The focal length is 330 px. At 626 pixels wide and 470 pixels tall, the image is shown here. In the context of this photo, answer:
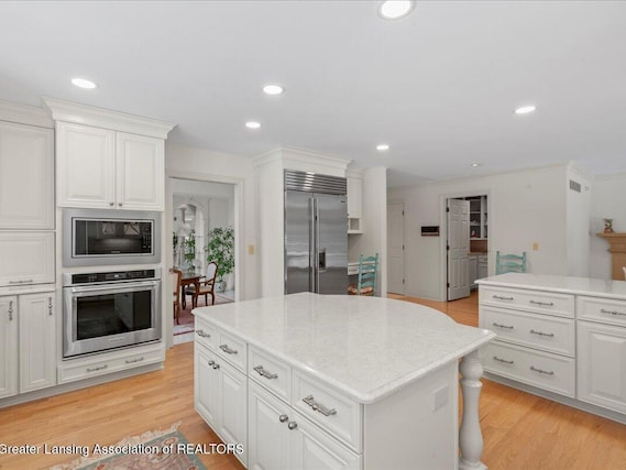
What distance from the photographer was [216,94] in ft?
8.22

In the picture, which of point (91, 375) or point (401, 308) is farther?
point (91, 375)

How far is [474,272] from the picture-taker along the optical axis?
734cm

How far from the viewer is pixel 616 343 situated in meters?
2.27

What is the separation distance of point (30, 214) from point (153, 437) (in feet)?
6.60

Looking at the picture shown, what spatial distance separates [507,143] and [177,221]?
632cm

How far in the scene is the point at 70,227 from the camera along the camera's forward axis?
2.75 metres

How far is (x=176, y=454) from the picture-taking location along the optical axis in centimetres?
197

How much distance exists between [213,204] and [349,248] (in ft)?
12.3

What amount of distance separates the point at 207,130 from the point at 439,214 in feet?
15.7

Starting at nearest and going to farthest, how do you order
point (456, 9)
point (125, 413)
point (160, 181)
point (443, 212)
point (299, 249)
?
point (456, 9)
point (125, 413)
point (160, 181)
point (299, 249)
point (443, 212)

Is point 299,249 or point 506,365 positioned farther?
point 299,249

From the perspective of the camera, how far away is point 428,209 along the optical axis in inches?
263

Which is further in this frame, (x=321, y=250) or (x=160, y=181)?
(x=321, y=250)

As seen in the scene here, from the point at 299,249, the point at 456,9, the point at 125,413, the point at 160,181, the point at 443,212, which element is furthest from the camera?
the point at 443,212

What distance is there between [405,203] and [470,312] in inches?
102

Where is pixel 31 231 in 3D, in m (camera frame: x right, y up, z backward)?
(-2.28, 0.03, -2.69)

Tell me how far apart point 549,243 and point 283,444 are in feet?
17.5

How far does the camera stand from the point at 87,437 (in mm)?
2168

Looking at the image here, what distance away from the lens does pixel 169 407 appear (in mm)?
2537

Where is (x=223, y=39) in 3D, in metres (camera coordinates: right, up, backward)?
(-0.48, 1.06, -1.79)

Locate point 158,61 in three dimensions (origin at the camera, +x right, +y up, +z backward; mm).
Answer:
(-938, 1059, -2021)

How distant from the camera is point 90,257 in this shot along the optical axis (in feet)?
9.29
